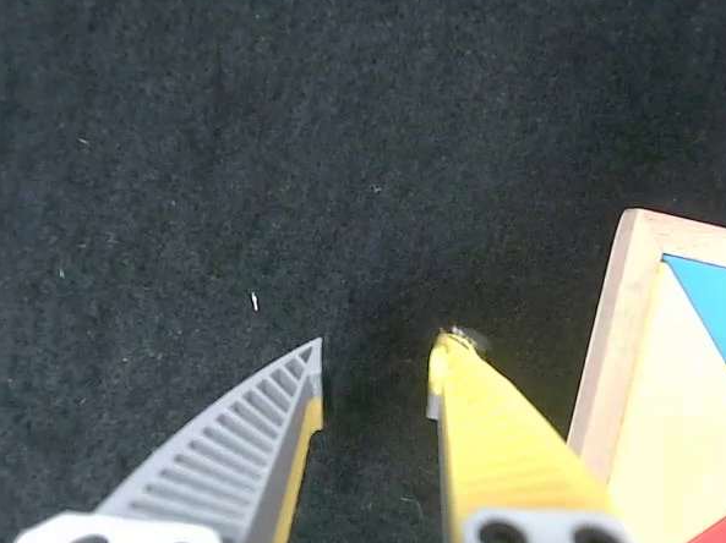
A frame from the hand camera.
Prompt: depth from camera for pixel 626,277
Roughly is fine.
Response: Approximately 0.15m

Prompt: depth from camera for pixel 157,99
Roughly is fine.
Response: Approximately 0.14m

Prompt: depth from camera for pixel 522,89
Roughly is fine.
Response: Approximately 0.14m

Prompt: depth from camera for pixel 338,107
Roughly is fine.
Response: Approximately 0.14m

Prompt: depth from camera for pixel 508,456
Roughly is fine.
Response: Approximately 0.09m

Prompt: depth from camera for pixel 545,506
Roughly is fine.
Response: Approximately 0.08m

